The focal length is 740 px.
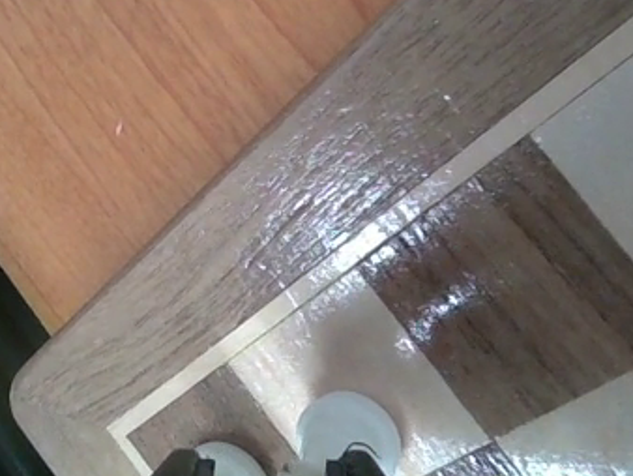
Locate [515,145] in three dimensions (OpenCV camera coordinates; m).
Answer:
(0.024, -0.011, 0.091)

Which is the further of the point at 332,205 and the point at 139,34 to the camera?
the point at 139,34

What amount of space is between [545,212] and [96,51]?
94mm

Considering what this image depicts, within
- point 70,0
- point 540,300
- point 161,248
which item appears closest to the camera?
point 540,300

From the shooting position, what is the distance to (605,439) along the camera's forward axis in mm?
96

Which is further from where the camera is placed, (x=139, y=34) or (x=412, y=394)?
(x=139, y=34)

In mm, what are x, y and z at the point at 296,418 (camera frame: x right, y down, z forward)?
(-3, 28, 116)

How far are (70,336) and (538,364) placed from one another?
0.082 meters

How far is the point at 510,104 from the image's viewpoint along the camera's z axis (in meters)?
0.090

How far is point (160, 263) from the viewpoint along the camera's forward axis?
0.390 feet

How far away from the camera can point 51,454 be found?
0.143 meters

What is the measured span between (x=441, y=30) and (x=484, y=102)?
1.0 centimetres

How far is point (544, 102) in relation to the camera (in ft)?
0.289

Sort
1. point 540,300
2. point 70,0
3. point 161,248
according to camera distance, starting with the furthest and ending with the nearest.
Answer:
point 70,0
point 161,248
point 540,300

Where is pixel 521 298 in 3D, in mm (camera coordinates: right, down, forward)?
(26, 8, 96)

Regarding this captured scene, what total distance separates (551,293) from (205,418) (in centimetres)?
6.2

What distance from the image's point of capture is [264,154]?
10.5cm

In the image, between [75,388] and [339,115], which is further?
[75,388]

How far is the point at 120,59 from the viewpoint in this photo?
14.0 cm

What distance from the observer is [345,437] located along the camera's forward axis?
10.8cm

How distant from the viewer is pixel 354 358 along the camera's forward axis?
0.109 m

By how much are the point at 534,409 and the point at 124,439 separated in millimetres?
74

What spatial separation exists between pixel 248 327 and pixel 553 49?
0.195 ft
